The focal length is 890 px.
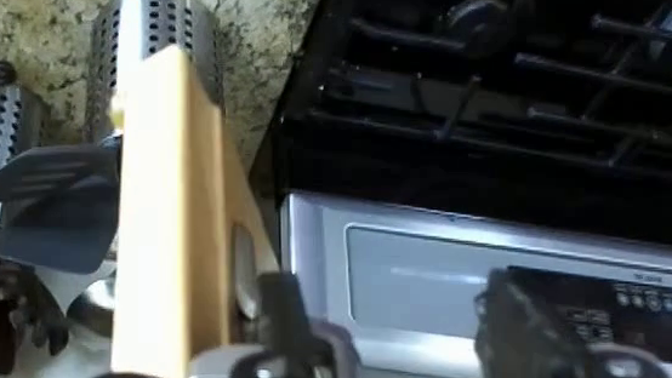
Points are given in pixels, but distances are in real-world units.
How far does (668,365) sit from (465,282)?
216 mm

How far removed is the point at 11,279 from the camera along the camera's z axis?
0.667 metres

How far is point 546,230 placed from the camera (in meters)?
0.920

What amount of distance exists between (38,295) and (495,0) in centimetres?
47.5

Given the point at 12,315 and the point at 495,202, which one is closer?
the point at 12,315

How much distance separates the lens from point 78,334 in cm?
73.0

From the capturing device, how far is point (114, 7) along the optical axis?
30.81 inches

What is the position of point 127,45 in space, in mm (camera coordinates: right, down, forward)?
(-174, -120, 740)

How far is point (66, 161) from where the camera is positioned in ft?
1.956

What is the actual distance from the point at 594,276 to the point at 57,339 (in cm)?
52.7

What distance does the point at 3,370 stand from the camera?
672mm

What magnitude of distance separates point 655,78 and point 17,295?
0.642 meters

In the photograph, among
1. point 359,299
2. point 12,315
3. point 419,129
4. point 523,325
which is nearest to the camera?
point 523,325

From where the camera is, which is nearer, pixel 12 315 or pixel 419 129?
pixel 12 315

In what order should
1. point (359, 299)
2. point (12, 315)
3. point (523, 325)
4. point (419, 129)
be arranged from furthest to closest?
point (419, 129), point (359, 299), point (12, 315), point (523, 325)

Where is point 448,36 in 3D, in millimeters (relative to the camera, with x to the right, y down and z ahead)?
(101, -139, 850)

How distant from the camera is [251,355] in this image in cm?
12.8

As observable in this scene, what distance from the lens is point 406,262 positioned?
2.741 feet

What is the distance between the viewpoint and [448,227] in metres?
0.879

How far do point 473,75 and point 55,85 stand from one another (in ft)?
1.335

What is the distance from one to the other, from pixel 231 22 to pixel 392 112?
19.5 centimetres

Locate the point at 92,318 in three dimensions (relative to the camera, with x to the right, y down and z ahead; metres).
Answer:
(-0.204, 0.108, 0.724)

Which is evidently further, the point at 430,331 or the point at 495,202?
the point at 495,202
